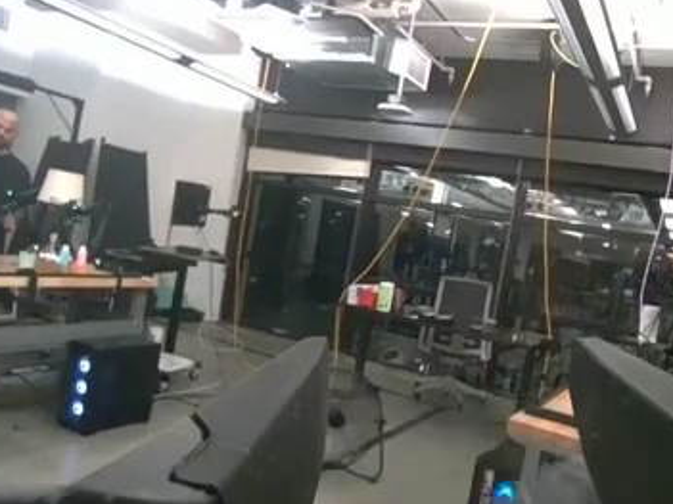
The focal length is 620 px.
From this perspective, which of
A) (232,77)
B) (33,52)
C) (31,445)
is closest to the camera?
(31,445)

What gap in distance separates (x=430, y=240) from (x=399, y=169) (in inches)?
26.67

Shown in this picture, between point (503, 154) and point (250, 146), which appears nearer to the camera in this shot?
point (503, 154)

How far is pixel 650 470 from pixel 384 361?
5358mm

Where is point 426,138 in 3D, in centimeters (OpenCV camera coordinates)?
(77.7, -96.4, 524.4)

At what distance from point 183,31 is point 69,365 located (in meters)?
2.64

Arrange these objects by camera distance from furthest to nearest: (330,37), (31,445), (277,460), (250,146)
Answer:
(250,146)
(330,37)
(31,445)
(277,460)

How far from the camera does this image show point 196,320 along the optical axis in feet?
18.64

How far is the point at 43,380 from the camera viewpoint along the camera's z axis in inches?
149.36

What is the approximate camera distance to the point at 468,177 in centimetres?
506.8

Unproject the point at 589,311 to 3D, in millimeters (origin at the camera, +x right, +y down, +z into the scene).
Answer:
(1938, 455, 4568)

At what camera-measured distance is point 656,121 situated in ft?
14.72

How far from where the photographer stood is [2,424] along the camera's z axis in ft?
11.45

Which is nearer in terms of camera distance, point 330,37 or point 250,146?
point 330,37

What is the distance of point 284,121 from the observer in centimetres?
579.2

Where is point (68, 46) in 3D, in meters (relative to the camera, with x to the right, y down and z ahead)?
(-1.853, -1.432, 4.535)

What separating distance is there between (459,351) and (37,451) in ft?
10.12

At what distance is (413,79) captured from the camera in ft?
16.67

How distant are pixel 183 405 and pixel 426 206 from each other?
245.8 cm

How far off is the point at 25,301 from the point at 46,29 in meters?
2.02

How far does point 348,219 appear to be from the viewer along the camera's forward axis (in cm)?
545.2

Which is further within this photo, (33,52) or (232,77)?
(232,77)

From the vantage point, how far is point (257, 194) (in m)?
5.83
